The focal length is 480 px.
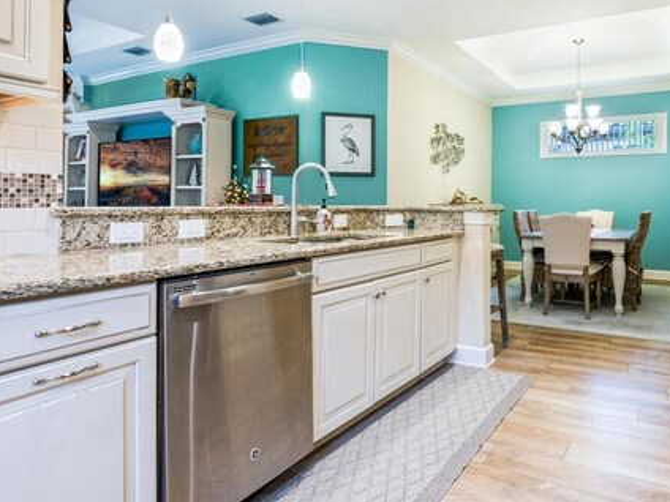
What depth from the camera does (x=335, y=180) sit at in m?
4.72

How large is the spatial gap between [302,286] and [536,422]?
1413 millimetres

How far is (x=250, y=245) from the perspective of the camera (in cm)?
221

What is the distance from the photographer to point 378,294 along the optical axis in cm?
238

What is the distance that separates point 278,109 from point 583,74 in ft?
14.5

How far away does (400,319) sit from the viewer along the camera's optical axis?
2.58 metres

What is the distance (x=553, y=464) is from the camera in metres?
1.97

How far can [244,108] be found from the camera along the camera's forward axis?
16.7 ft

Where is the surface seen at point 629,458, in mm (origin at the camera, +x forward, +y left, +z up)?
(1971, -1271, -894)

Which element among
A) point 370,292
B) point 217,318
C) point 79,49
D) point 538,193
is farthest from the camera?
point 538,193

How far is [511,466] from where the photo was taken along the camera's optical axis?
199 centimetres

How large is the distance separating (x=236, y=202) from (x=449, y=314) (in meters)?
2.09

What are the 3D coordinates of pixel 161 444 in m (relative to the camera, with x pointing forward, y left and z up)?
(1.53, 0.49, -0.56)

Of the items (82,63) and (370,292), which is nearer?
(370,292)

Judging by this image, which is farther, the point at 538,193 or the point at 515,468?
the point at 538,193

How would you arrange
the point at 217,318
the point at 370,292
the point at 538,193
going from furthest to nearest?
the point at 538,193 → the point at 370,292 → the point at 217,318

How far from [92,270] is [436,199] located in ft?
15.9

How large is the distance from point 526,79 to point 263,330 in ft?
21.1

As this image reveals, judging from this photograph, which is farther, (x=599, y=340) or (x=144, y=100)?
(x=144, y=100)

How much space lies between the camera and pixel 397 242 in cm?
249

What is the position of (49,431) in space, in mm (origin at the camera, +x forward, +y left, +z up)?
(1286, 668, -424)

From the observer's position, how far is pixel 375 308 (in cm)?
238

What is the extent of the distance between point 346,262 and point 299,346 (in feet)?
1.48
